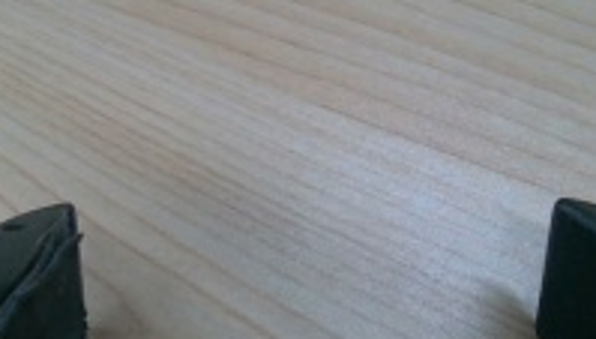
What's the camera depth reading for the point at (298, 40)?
Somewhere near 0.140 metres.
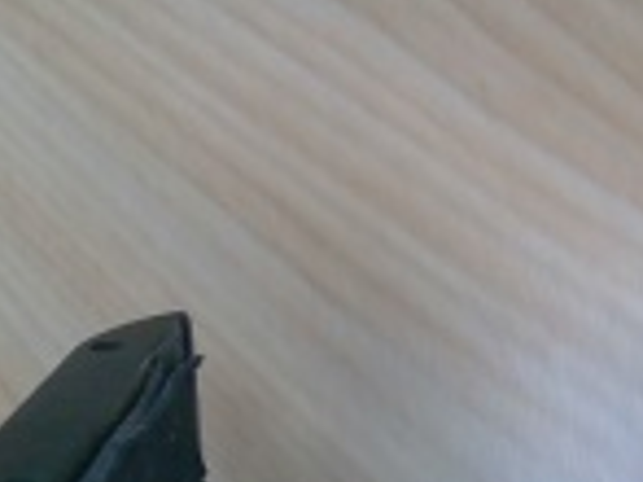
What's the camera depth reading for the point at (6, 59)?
Somewhere near 0.160 metres.
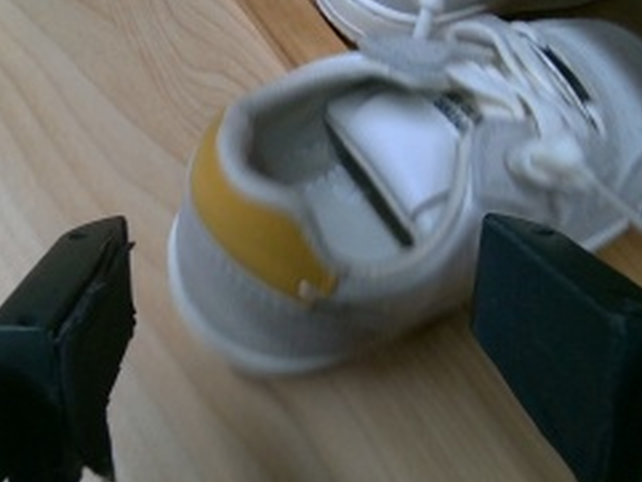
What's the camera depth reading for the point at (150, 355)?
Somewhere near 0.161 metres.
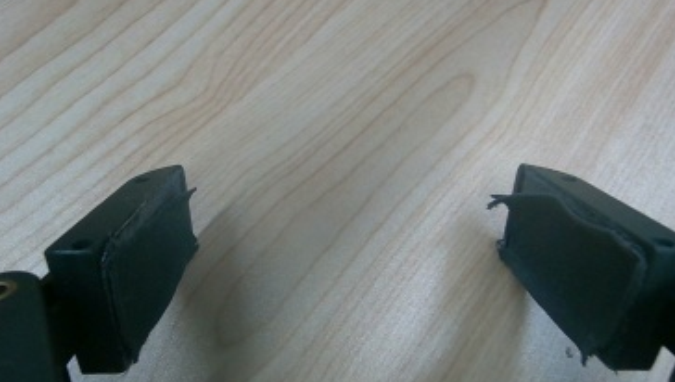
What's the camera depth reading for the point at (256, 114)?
Somewhere near 0.119 metres.
